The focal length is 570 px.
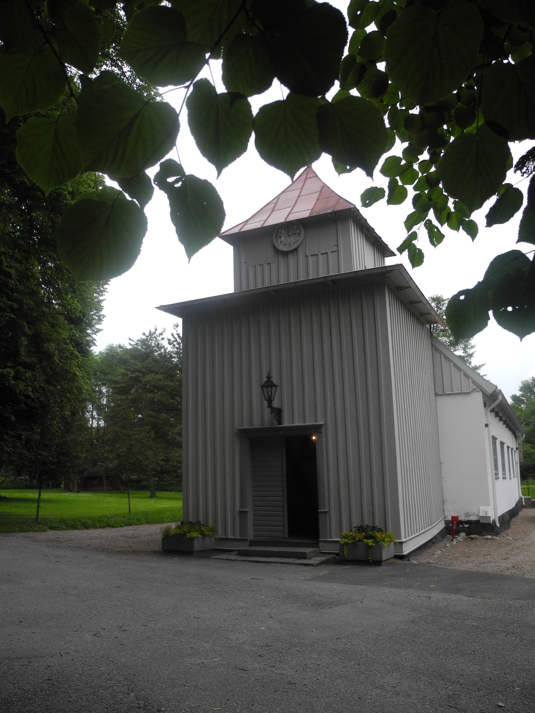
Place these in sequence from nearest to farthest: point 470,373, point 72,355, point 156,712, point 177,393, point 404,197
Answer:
point 404,197
point 156,712
point 470,373
point 72,355
point 177,393

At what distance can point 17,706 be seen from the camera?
3.94 meters

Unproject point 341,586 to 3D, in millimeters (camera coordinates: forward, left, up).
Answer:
(8094, -1047, -3250)

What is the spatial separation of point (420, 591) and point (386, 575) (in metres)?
1.26

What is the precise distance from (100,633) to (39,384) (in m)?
12.7

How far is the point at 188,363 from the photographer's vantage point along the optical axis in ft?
42.1

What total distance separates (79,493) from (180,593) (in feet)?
141

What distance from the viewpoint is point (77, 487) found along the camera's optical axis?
172ft

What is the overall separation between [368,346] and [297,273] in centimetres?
253

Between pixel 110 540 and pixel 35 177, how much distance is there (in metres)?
14.9

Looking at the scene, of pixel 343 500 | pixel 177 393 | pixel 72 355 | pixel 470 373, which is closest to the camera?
pixel 343 500

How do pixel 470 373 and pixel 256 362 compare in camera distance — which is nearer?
pixel 256 362

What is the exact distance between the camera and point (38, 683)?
4.35 metres

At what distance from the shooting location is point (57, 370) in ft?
59.1

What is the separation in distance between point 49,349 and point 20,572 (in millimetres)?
8863

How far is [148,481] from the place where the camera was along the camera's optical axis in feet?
125

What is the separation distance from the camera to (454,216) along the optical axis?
294 centimetres

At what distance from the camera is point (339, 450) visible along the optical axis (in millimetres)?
10969

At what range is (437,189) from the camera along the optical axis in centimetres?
302

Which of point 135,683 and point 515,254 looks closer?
point 515,254

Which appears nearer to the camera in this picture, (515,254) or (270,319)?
(515,254)

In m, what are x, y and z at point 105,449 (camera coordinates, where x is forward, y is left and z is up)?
(24.66, 6.94, -3.98)

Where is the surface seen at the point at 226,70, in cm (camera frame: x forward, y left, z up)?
(94, 7, 47)
